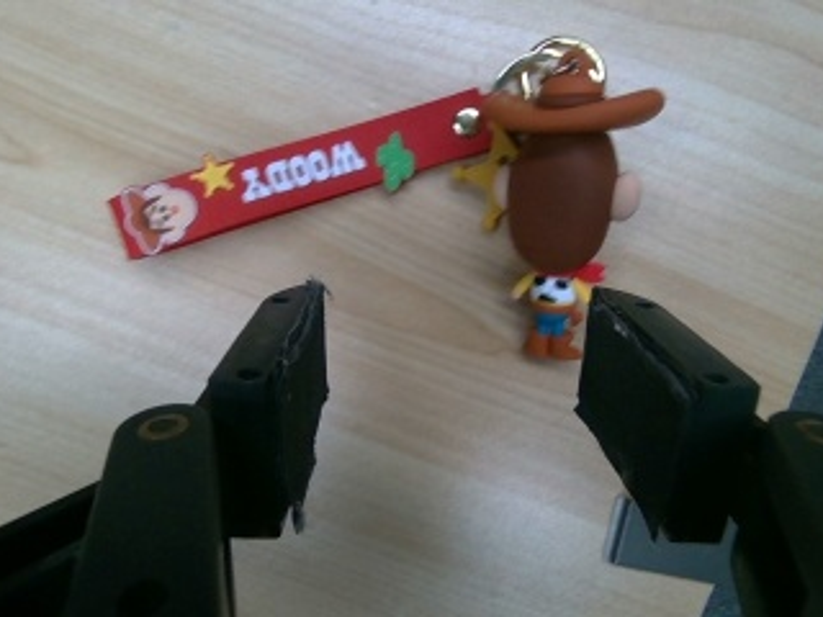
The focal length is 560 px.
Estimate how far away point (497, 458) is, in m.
0.163
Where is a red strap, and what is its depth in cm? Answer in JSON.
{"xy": [225, 196], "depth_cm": 14.2}
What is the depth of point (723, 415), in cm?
7.1
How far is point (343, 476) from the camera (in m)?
0.162
